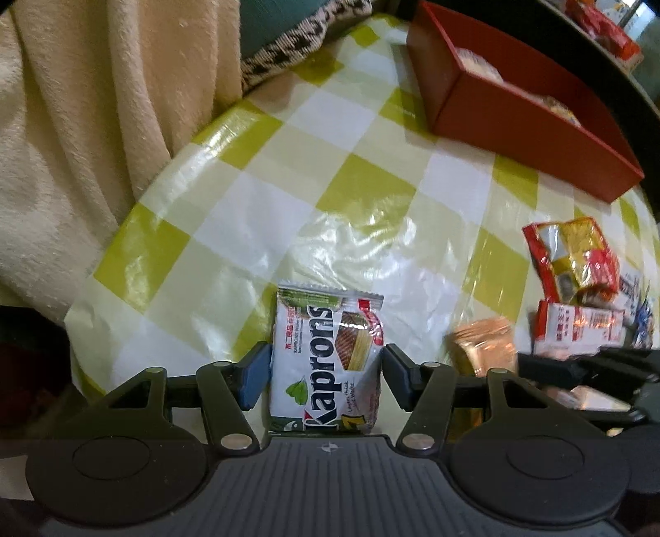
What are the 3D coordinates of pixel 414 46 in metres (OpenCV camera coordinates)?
(0.098, -0.267, 0.268)

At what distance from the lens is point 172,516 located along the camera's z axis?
0.118 ft

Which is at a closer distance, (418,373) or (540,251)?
(418,373)

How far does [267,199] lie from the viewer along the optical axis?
0.190m

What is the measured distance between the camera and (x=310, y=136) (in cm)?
21.2

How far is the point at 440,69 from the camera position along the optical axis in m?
0.202

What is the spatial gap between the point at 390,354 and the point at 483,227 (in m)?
0.139

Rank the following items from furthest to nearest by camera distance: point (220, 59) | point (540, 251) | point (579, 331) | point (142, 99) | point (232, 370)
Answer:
1. point (540, 251)
2. point (579, 331)
3. point (220, 59)
4. point (142, 99)
5. point (232, 370)

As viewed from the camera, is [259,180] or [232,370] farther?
[259,180]

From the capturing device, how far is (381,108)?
9.26 inches

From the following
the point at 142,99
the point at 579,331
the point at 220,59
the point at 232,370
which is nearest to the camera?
the point at 232,370

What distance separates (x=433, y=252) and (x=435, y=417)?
0.148m

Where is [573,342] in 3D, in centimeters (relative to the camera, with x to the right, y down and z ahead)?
(19.3, 4.9, 18.3)

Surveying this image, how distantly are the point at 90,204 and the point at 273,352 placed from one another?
15.4 cm

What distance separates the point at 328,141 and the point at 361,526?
0.738ft

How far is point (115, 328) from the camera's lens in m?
0.149

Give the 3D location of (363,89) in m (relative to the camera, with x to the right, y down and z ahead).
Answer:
(0.031, -0.172, 0.240)

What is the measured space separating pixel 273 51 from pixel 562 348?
30.4cm

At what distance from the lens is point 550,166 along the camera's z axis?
0.787ft

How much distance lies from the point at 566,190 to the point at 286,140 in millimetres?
292

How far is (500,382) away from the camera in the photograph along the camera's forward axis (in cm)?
8.3

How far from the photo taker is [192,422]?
14.5 cm

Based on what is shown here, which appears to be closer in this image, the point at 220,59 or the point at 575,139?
the point at 220,59
